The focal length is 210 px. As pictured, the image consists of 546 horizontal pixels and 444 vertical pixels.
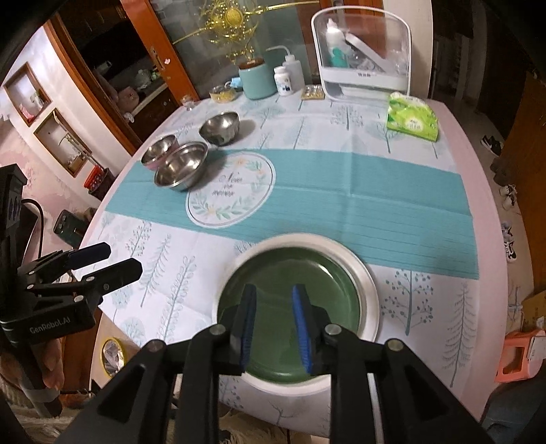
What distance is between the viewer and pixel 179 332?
0.292 meters

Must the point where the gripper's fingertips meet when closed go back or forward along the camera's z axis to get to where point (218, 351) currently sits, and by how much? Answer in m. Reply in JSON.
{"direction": "back", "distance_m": 0.060}

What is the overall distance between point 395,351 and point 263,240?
0.870ft

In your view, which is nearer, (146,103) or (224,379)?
(224,379)

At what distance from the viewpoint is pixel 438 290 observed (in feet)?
0.737

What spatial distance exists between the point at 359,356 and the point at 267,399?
238mm

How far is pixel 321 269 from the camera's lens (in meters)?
0.261

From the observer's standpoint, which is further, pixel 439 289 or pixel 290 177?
pixel 290 177

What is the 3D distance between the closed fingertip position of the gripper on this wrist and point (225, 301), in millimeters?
154

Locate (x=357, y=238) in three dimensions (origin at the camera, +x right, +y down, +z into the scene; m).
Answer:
(0.126, 0.006, 0.298)

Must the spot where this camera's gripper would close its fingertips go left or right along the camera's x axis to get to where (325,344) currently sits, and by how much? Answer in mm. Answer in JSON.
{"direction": "right", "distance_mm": 19}

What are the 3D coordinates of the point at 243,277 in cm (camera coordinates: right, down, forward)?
(-4.0, 5.6, 27.3)

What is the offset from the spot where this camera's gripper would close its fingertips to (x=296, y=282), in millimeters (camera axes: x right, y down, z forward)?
(28, 26, 138)

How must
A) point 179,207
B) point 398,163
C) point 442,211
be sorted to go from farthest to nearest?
1. point 179,207
2. point 398,163
3. point 442,211

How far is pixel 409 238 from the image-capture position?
0.274 metres

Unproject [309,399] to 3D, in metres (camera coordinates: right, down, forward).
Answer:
(0.045, 0.212, 0.206)

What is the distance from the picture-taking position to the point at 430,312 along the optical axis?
21.5cm

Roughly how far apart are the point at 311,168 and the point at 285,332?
29.5cm

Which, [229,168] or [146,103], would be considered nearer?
[229,168]

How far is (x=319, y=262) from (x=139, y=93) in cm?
192.3

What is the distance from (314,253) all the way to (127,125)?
160.0 centimetres

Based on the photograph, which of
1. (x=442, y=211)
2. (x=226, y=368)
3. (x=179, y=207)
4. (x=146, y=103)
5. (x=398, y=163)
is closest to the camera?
(x=226, y=368)

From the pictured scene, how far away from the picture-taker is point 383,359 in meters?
0.062

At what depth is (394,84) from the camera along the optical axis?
355 mm

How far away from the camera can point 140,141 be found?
1.230 meters

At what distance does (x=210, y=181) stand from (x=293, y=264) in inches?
11.23

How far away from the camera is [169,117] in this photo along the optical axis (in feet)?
2.516
